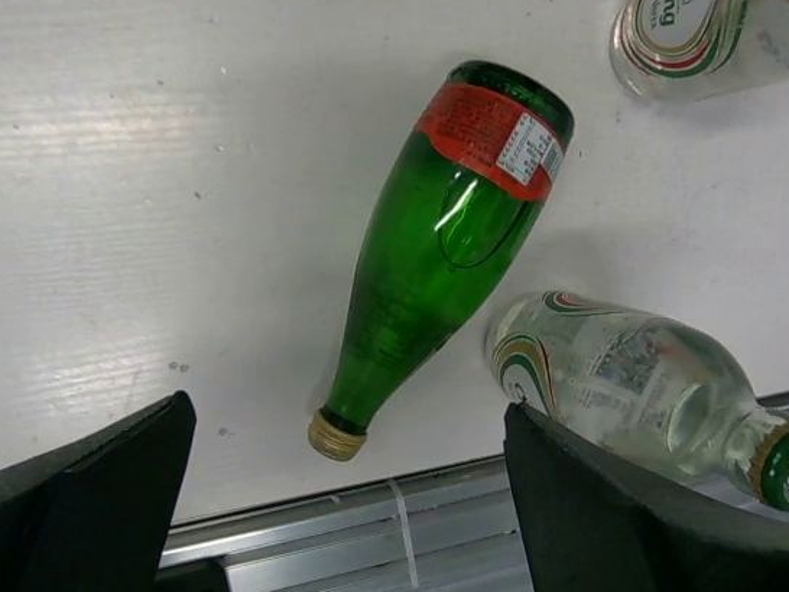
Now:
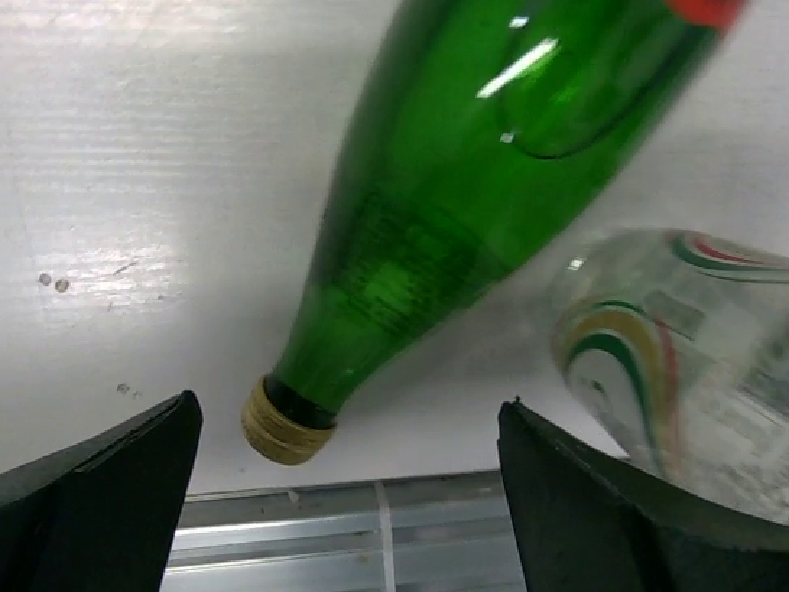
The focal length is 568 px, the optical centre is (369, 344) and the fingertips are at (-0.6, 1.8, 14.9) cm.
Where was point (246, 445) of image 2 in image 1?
[312, 453]
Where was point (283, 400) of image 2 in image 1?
[333, 420]
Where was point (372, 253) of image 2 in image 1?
[372, 322]
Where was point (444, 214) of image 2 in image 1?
[413, 297]
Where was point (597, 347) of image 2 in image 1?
[514, 363]
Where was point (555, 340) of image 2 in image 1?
[492, 362]
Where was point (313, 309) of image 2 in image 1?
[346, 361]
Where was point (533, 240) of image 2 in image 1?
[470, 307]
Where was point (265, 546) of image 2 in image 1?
[321, 536]
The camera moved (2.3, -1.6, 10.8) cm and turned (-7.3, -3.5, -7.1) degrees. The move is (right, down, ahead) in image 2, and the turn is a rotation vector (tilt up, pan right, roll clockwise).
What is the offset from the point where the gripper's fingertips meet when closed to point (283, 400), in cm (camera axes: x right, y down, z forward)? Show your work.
Match in image 1: (333, 420)
Lens distortion: small
With the camera's turn undone = (333, 420) rotated by (7.3, 3.5, 7.1) degrees = (363, 344)
Shift in x = 363 − 283 = 80 px
Pixels from centre = 363 − 369 = -6 px
Depth = (focal length × move right − pixels from centre × move ahead) ÷ shift = (568 × 2.3 − (-6) × 10.8) ÷ 80 = (1306.4 − (-64.8)) ÷ 80 = 1371.2 ÷ 80 = 17.1 cm
Right of the camera = (x − centre x) × depth ÷ focal length = (283 − 369) × 17.1 ÷ 568 = -2.6 cm
Down from the camera = (y − centre y) × depth ÷ focal length = (400 − 344) × 17.1 ÷ 568 = 1.7 cm
From the fingertips = (right, down, depth) − fingertips = (-2.6, 1.7, 17.1) − (-0.6, 1.8, 14.9) = (-2.0, -0.1, 2.2) cm
Is that point where the fingertips would close? maybe
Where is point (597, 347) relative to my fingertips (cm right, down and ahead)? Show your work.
Match in image 1: (514, 363)
Lens distortion: small
With the camera's turn undone = (514, 363) rotated by (7.3, 3.5, 7.1) degrees = (553, 311)
Shift in x = 553 − 597 = -44 px
Pixels from centre = 553 − 369 = 184 px
Depth = (focal length × move right − pixels from centre × move ahead) ÷ shift = (568 × 2.3 − 184 × 10.8) ÷ (-44) = (1306.4 − 1987.2) ÷ (-44) = -680.8 ÷ (-44) = 15.5 cm
Right of the camera = (x − centre x) × depth ÷ focal length = (597 − 369) × 15.5 ÷ 568 = 6.2 cm
Down from the camera = (y − centre y) × depth ÷ focal length = (347 − 344) × 15.5 ÷ 568 = 0.1 cm
From the fingertips = (right, down, depth) − fingertips = (6.2, 0.1, 15.5) − (-0.6, 1.8, 14.9) = (6.8, -1.7, 0.6) cm
Is that point where the fingertips would close? no
